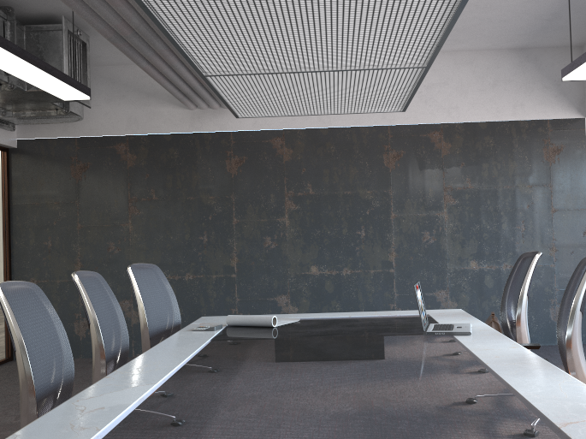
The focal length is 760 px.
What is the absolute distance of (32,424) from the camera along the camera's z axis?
2.46 m

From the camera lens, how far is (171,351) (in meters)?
3.94

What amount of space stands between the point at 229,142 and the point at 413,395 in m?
6.30

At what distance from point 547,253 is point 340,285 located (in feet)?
7.69

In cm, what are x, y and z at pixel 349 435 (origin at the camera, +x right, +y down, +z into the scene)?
(16, 62, 219)

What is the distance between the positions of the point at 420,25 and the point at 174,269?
5.66 meters

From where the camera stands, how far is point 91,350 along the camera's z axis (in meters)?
8.74

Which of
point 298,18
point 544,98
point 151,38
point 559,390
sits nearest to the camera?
point 559,390

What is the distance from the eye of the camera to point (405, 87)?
204 inches

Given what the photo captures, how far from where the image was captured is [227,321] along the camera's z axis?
16.3ft

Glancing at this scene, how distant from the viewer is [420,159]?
28.1 feet

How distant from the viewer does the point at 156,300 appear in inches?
208

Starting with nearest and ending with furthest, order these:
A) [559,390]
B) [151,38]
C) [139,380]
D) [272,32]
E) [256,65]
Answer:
[559,390] < [139,380] < [272,32] < [256,65] < [151,38]

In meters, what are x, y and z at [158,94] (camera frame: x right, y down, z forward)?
(-1.54, -1.44, 8.75)

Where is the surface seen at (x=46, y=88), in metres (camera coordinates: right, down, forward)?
(-1.79, -0.95, 5.54)

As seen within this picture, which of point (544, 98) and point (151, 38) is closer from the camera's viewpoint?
point (151, 38)

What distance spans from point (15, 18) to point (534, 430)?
6.14m

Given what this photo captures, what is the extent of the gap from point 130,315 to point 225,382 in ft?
19.3

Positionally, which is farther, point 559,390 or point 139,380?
point 139,380

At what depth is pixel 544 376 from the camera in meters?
2.93

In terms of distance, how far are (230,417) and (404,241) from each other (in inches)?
247

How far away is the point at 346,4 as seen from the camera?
3258 millimetres

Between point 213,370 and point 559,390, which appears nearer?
point 559,390
